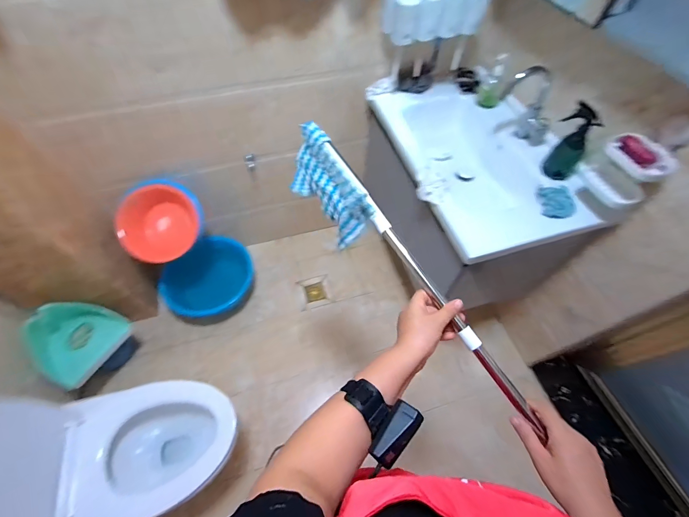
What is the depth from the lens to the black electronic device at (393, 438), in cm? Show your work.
Edge pixels: (414, 408), (377, 467)
Real span across the view ≈ 8.1 cm
Apparent span = √((414 − 377)² + (467 − 408)²) = 70 px
Focal length ≈ 310 px
Depth = focal length × real span ÷ apparent span = 310 × 8.1 ÷ 70 = 35.9 cm
